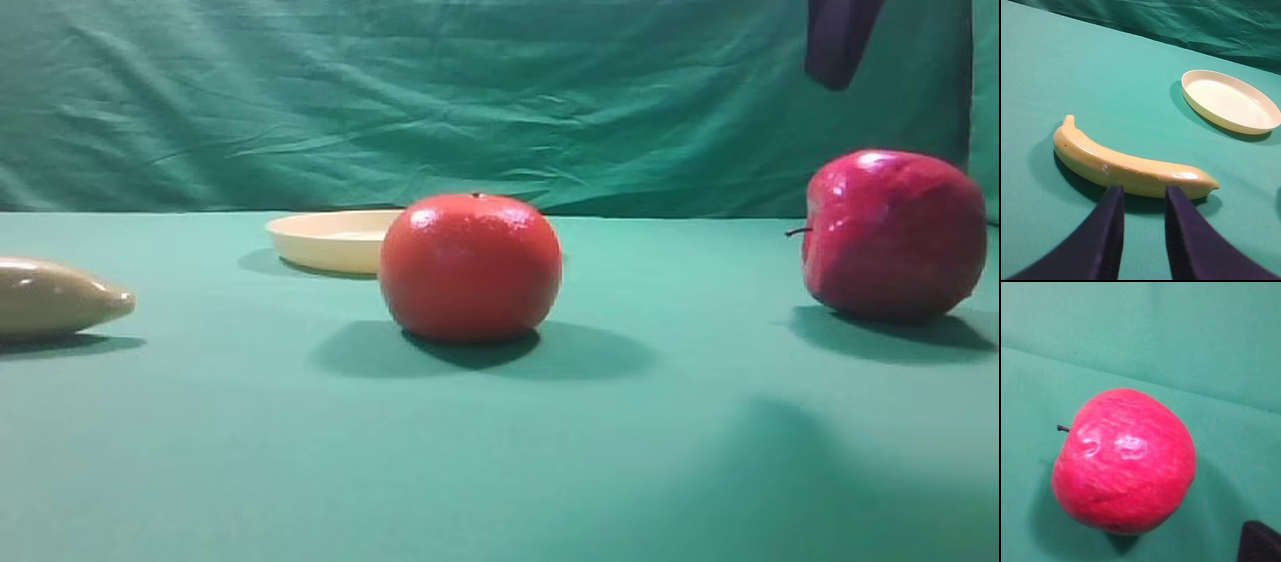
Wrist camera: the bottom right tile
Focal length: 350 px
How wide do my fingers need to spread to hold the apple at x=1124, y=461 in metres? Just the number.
0.064
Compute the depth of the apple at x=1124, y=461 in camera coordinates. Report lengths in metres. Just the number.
0.155
